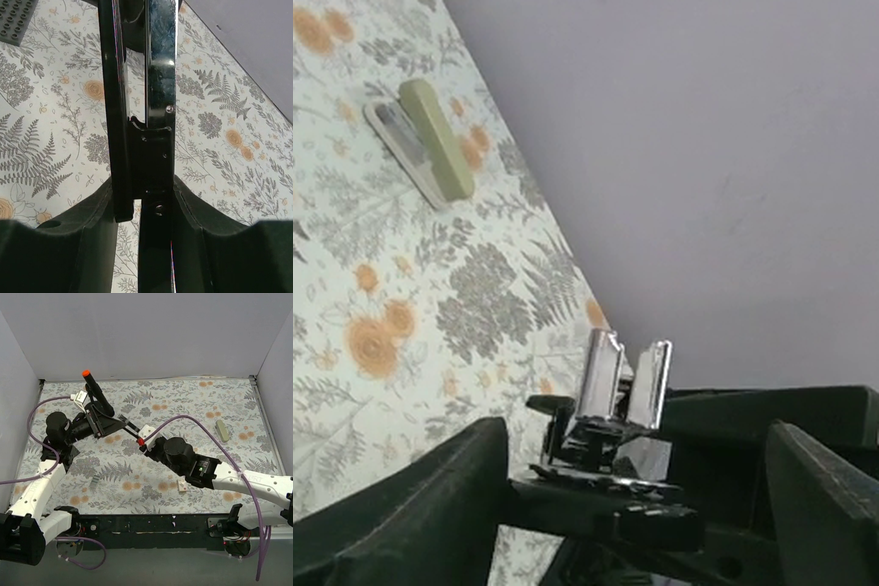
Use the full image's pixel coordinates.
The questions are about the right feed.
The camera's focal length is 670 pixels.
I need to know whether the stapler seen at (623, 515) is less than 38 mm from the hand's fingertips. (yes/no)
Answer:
Yes.
